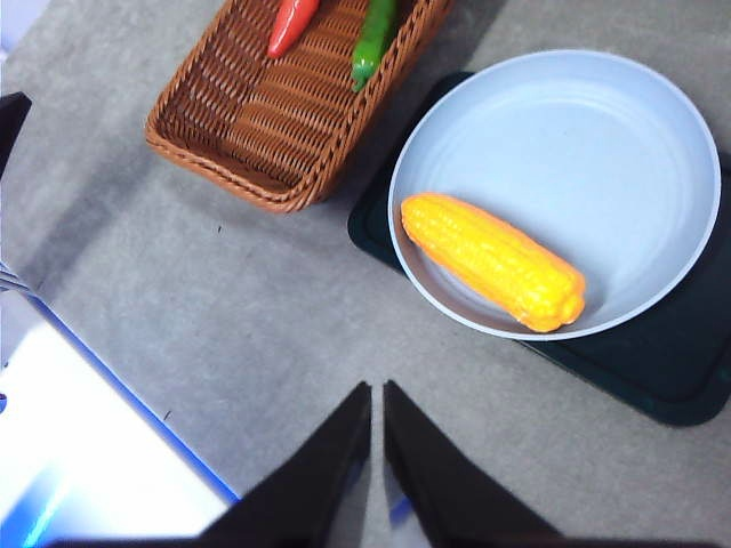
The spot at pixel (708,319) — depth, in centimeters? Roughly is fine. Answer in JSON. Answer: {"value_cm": 29}
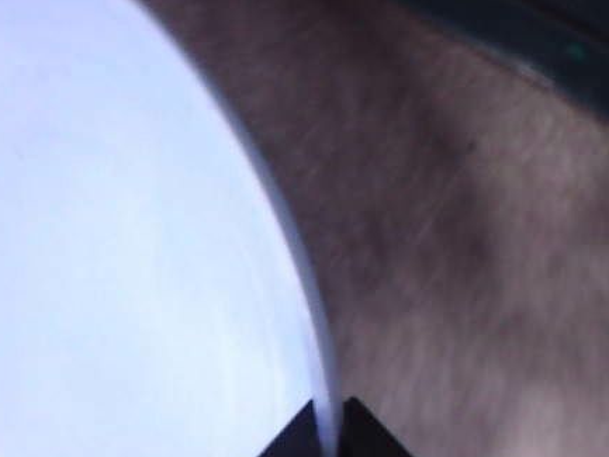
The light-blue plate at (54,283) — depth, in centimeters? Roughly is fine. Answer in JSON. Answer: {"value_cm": 18}
